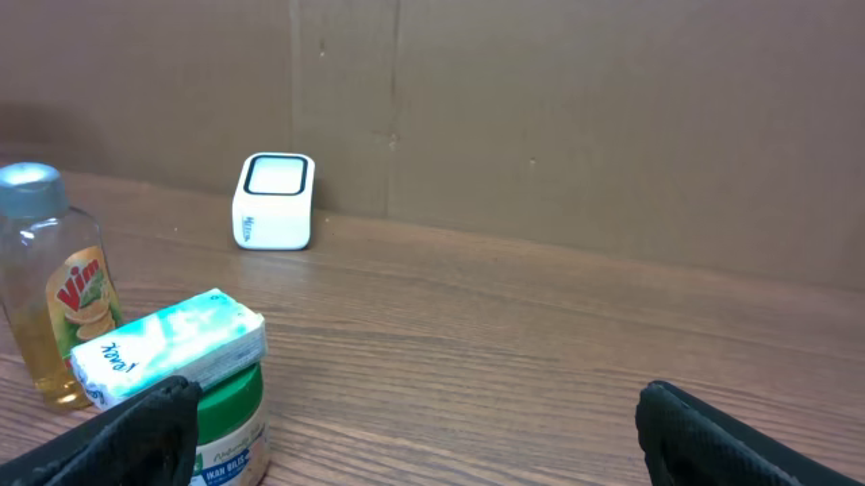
fingertip-to-oil bottle lateral offset (inches; positive means right):
-9.1
end effector approach distance the teal Kleenex tissue pack (inches):
4.0
the oil bottle approach depth from the jaw tips (inches):
6.2
